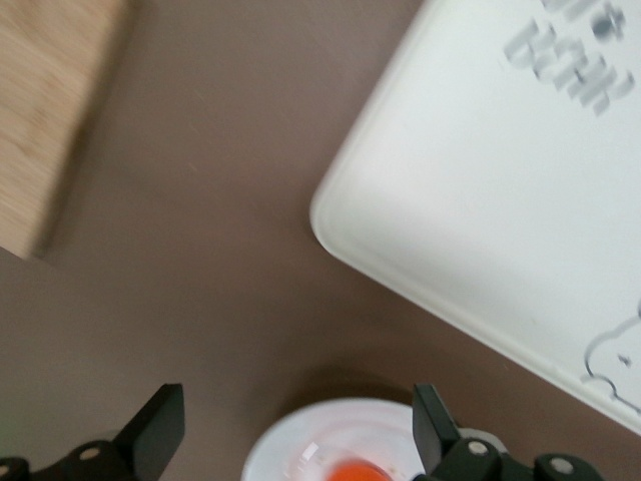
remaining stroke from the fingertips to the plate at x=300, y=450 ... 18.3 cm
Camera frame vertical offset sign from the tool axis for the plate at x=300, y=450 ... Down
